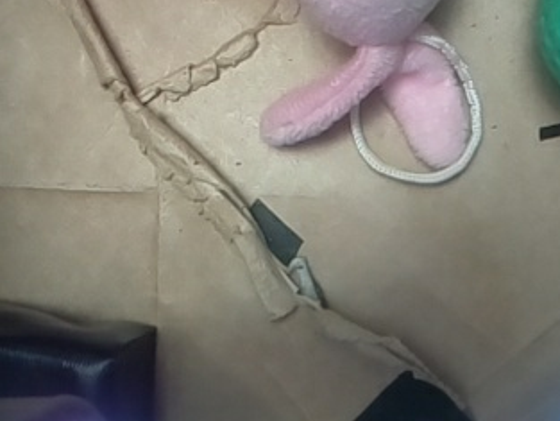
From the lens, the black box seen at (36, 352) is about 11.6cm away.
From the lens, the point at (224, 334) is about 13.5cm away.
From the lens, the point at (378, 154) is about 12.9cm away.
From the lens, the point at (176, 321) is about 13.6cm away.
From the lens, the point at (346, 167) is about 12.9cm away.
